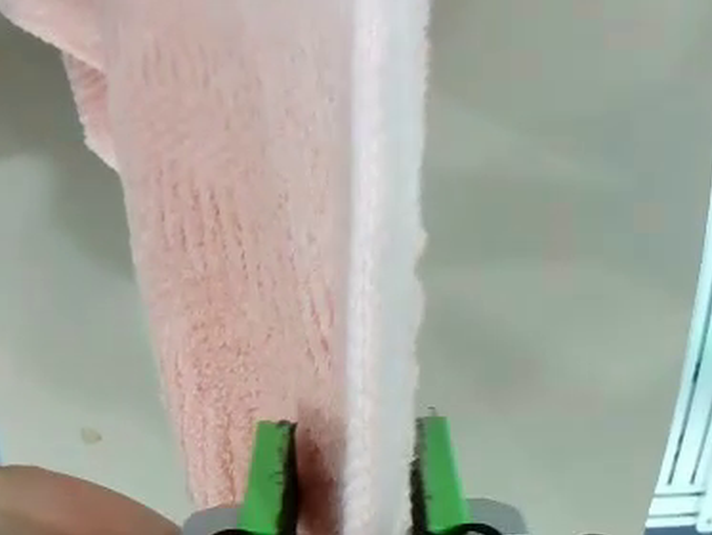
> Distance of the surface at 58,430 from the lens? Give it in cm.
56.5 centimetres
> The surface at 552,81 vs the surface at 62,446: is the first one farther from the camera? Reply YES or NO.
NO
> Is the surface at 42,25 further away from the camera than the surface at 483,486? Reply YES or NO.
NO
> If you stretched a string from the surface at 552,81 straight to the surface at 42,25, how long would it be? Give it in cm.
33.5 centimetres
> I'd like the distance from the camera to the surface at 67,331. Give it in cm.
53.5 centimetres
> Quick one: depth of the surface at 25,421? Give it in cm.
56.5 centimetres
